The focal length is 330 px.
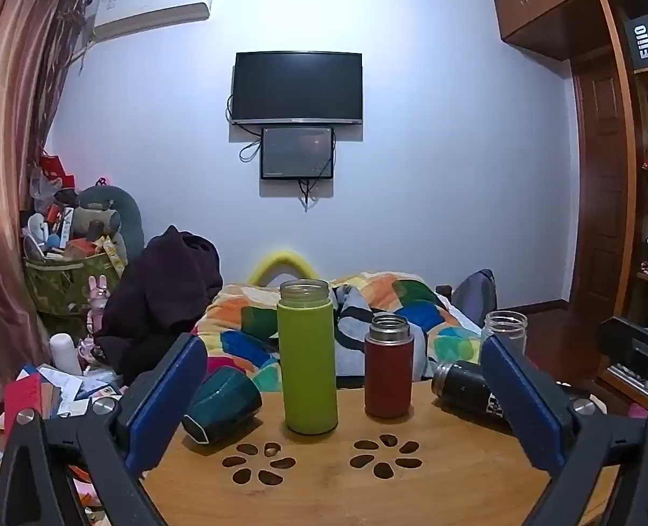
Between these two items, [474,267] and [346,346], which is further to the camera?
[474,267]

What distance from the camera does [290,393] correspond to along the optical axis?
0.357 metres

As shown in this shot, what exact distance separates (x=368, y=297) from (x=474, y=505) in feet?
2.936

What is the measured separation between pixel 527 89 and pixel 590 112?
0.545 m

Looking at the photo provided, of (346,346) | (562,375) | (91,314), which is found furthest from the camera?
(562,375)

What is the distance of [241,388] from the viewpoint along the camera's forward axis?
1.181 feet

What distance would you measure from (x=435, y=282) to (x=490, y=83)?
1.420 metres

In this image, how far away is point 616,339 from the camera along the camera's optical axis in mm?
100

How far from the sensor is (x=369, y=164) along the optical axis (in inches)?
72.57

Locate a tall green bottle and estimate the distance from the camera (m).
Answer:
(307,357), 0.347 m

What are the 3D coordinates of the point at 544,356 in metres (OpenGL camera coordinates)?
(1.297, -0.584, -1.582)

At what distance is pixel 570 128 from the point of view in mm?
1894

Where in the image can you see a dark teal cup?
[221, 405]

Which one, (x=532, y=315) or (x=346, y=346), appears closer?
(x=346, y=346)

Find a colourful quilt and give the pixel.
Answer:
(398, 309)

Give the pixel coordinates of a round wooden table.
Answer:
(344, 512)

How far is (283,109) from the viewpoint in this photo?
5.526 ft

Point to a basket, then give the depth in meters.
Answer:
(71, 271), 1.333 meters

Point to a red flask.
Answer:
(388, 367)

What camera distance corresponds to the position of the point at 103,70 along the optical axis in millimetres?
1552

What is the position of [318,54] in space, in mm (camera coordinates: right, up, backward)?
(-46, 1196, -1628)

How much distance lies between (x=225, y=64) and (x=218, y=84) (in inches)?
5.40

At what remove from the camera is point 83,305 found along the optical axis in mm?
1377
